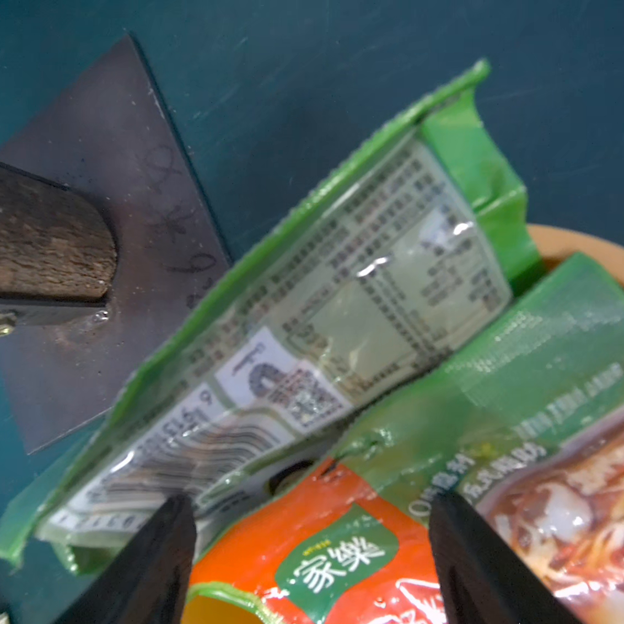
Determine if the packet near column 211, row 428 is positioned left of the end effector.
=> yes
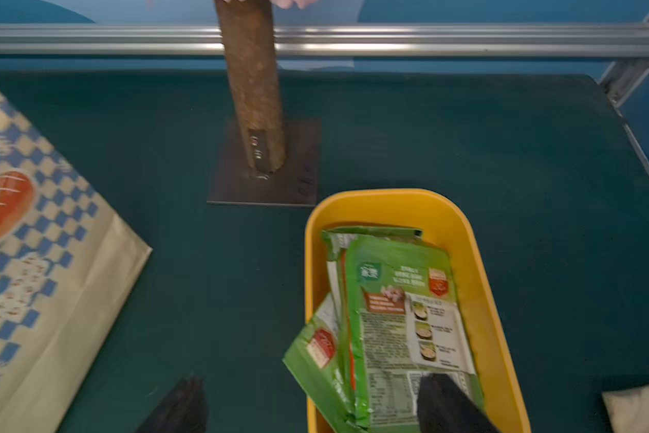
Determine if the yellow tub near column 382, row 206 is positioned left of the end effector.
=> no
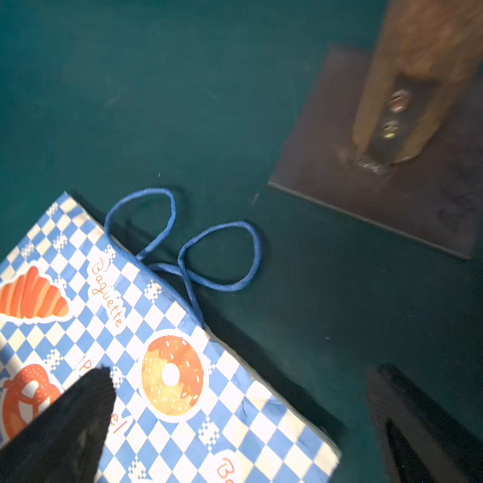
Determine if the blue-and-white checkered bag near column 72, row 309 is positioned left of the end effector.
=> yes
